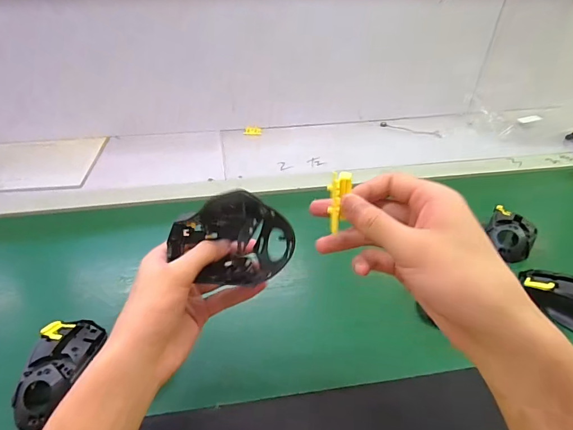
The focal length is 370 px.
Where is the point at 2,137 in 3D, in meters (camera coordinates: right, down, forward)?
(-0.644, -0.176, 0.807)

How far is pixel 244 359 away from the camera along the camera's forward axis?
420mm

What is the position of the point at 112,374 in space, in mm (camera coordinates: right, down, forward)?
(-118, 108, 246)

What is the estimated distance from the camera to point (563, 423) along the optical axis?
8.41 inches

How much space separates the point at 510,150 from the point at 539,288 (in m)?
0.444

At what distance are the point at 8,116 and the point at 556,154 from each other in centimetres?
118.3

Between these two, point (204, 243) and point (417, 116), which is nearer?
point (204, 243)

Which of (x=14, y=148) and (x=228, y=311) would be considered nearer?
(x=228, y=311)

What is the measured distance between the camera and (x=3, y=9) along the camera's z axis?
69.1cm

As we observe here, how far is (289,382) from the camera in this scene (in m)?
0.416

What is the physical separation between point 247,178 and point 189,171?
120 millimetres

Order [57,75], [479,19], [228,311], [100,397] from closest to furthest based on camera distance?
[100,397] < [228,311] < [57,75] < [479,19]

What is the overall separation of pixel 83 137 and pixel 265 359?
70.4 centimetres

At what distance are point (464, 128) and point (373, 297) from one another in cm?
61.3

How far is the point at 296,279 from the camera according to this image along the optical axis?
505 mm

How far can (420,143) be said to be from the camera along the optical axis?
85.6 cm

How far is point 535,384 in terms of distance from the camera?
0.219m

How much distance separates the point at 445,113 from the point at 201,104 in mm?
599

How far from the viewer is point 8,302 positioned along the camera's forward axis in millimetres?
837

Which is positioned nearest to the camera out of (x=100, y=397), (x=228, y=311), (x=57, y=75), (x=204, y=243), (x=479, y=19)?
(x=100, y=397)

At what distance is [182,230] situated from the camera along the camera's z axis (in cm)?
33.3

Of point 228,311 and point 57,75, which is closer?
point 228,311

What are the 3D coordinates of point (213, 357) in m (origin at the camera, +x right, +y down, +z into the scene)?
(-0.081, 0.157, 0.409)
